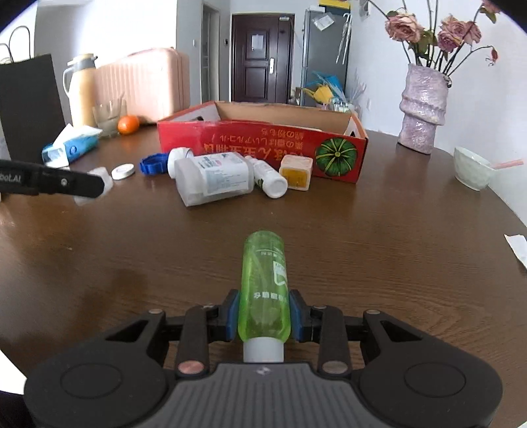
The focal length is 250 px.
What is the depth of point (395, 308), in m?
0.173
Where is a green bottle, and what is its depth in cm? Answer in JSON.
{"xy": [264, 290], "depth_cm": 12.7}
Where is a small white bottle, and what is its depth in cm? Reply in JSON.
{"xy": [267, 178], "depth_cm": 28.3}
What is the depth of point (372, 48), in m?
1.439
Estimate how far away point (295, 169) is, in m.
0.294
